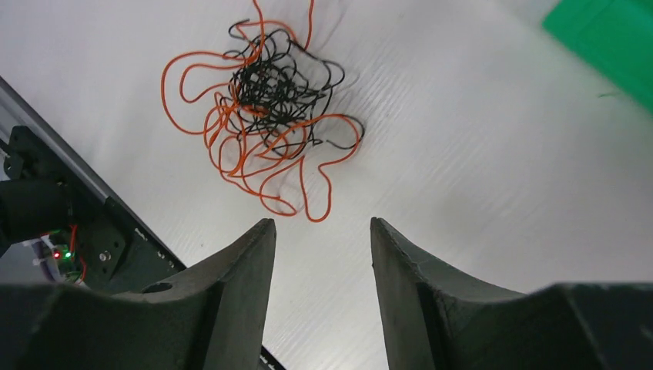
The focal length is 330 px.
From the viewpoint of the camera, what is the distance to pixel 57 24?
0.331 meters

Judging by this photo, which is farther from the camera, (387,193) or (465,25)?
(387,193)

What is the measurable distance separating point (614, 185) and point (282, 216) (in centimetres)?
21.6

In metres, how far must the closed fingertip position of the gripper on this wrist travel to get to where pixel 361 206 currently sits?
0.099

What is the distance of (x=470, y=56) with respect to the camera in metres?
0.201

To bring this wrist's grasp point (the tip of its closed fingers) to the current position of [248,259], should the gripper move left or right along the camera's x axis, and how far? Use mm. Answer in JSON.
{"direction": "left", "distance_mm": 21}

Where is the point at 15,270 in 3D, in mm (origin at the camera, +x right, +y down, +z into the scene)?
(-407, 110, 434)

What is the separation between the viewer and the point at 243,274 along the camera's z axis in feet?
0.300

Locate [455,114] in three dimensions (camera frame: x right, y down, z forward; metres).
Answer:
(0.083, -0.045, 0.210)

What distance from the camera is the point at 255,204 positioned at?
10.98 inches

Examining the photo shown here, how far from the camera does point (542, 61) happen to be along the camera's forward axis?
0.188 metres

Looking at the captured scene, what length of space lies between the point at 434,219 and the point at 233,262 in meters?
0.167

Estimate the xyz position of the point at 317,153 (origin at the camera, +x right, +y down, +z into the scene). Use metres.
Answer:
(-0.005, -0.025, 0.250)

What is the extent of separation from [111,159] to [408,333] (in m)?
0.354

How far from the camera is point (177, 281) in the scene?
0.259ft

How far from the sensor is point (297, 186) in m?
0.261

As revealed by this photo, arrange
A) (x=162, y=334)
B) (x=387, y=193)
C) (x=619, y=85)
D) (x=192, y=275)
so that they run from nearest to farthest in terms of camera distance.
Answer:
1. (x=162, y=334)
2. (x=192, y=275)
3. (x=619, y=85)
4. (x=387, y=193)

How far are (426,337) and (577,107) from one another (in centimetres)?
18.5

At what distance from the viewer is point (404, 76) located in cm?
21.7

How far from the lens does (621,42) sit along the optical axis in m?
0.148

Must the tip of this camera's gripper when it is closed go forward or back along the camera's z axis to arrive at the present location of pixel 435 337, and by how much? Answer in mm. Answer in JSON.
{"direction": "back", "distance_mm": 87}

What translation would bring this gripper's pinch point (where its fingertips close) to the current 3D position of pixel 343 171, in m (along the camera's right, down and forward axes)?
(0.016, -0.027, 0.095)

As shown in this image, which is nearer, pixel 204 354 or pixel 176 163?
pixel 204 354

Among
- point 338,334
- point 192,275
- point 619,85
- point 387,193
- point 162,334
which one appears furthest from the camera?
point 338,334

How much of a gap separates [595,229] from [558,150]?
5.1cm

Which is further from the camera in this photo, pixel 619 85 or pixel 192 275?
pixel 619 85

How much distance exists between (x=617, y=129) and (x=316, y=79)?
0.599 feet
